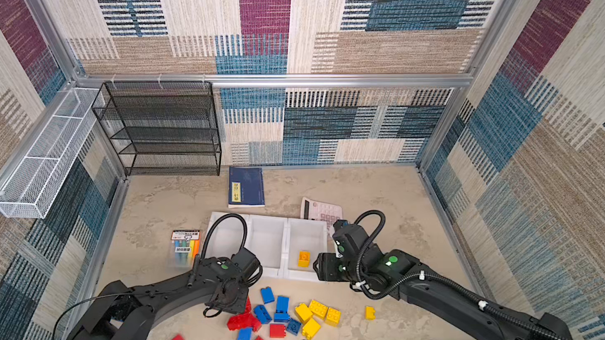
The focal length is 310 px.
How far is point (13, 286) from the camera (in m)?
0.72
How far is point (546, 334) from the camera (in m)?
0.41
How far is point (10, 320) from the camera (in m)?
0.71
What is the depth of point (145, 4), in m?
0.80
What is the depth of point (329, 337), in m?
0.84
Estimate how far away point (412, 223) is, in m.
1.05
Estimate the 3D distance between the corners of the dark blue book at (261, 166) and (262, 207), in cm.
18.4
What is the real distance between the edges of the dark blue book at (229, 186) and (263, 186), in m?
0.13
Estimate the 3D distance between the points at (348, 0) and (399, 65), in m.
0.27
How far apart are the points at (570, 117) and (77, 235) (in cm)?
129.0
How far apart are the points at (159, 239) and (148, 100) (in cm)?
45.6
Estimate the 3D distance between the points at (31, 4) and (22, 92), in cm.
22.0
